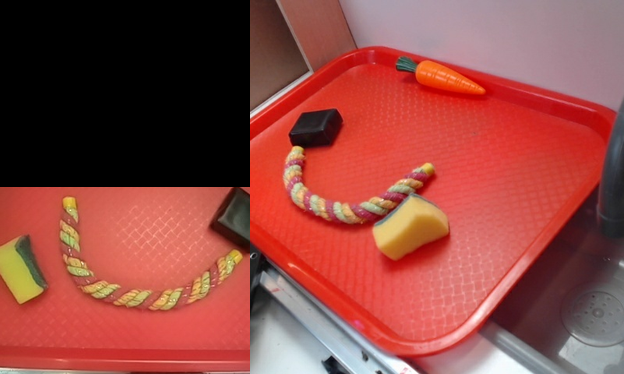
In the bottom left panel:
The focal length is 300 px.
The distance from the sponge near (x=20, y=268) to the block near (x=242, y=217) is 21 cm.
At its longest, the sponge near (x=20, y=268) measures roughly 5 cm.
The sponge near (x=20, y=268) measures 3 cm across.
The camera is separated from the block near (x=242, y=217) by 27 cm.
The distance from the camera to the sponge near (x=20, y=268) is 25 cm.
